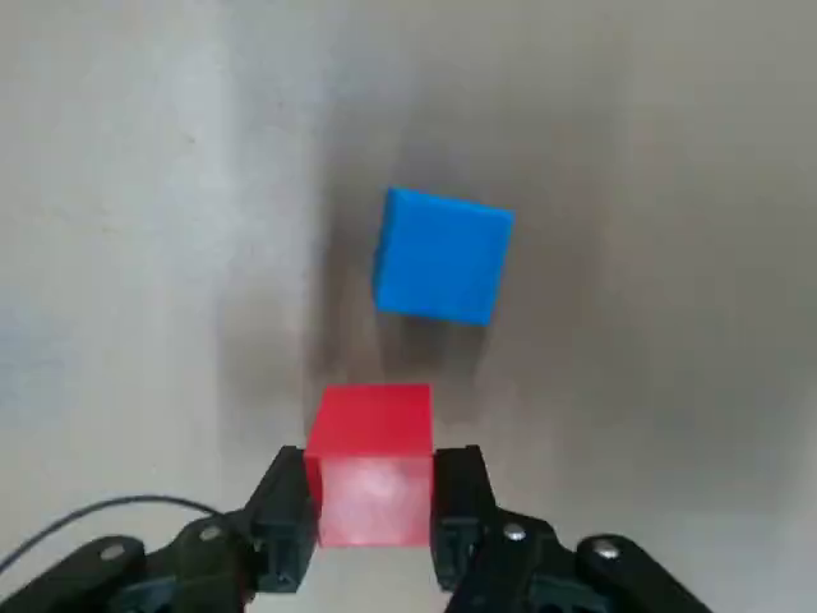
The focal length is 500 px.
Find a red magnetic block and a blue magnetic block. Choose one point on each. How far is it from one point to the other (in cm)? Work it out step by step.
Red magnetic block: at (372, 459), depth ≈ 12.1 cm
Blue magnetic block: at (439, 256), depth ≈ 14.2 cm
Gap in the image plane ≈ 5.5 cm
Depth gap = 14.2 - 12.1 = 2.1 cm
Straight-line distance = √(gap in the image plane² + depth gap²) = √(5.5² + 2.1²) = 5.9 cm
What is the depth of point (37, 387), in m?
0.173
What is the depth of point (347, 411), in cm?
14.0
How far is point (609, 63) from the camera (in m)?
0.167
